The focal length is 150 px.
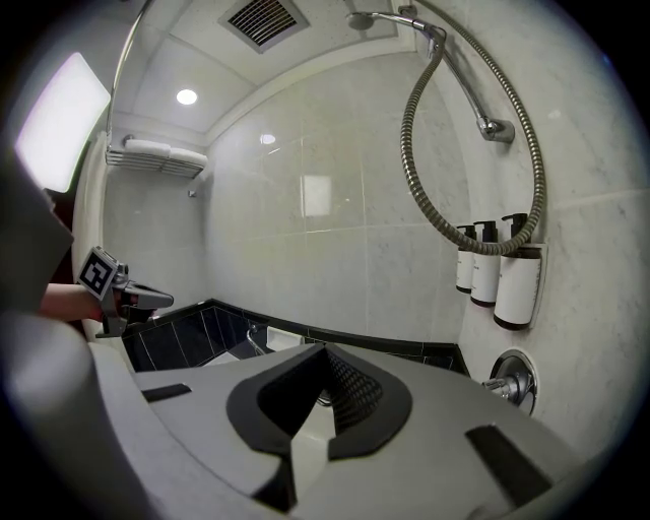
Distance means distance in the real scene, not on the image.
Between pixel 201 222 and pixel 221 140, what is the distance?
61.0 cm

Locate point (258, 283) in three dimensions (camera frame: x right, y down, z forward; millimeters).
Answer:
(-352, 102, 750)

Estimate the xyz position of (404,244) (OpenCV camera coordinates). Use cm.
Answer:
(24.4, -6.2, 44.7)

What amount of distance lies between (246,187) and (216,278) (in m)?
0.663

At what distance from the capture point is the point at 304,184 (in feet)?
1.837

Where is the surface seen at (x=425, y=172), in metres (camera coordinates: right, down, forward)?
(0.304, -0.284, 0.384)

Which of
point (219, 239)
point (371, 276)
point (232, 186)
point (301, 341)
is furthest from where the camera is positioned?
point (219, 239)

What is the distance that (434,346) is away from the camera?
44.1cm

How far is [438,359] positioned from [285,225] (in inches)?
31.46

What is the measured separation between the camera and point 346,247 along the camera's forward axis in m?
0.528

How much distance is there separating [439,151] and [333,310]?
66.8 centimetres

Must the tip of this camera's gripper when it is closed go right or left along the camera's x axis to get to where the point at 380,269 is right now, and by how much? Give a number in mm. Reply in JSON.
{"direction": "right", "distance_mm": 185}

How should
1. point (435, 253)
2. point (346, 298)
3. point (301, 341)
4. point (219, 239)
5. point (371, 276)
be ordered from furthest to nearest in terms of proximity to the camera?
point (219, 239), point (301, 341), point (346, 298), point (371, 276), point (435, 253)

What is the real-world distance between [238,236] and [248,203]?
0.189 metres

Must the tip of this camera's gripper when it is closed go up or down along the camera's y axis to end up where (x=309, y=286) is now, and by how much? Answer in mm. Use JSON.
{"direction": "down", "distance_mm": 40}

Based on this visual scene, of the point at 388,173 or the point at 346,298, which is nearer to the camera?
the point at 388,173

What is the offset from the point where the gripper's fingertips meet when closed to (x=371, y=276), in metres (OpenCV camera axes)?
(0.158, -0.010, 0.401)

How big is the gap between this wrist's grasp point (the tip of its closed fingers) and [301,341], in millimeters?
656

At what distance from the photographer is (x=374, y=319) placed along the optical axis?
0.523 meters

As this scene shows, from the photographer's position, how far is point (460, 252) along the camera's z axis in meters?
0.307

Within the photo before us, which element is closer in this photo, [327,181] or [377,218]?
[377,218]

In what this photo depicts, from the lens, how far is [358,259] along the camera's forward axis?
518 millimetres

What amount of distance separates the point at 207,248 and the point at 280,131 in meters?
0.909

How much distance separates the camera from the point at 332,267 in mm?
561

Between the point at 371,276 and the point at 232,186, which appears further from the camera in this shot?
the point at 232,186

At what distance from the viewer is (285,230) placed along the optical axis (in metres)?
0.626

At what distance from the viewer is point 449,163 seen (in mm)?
346
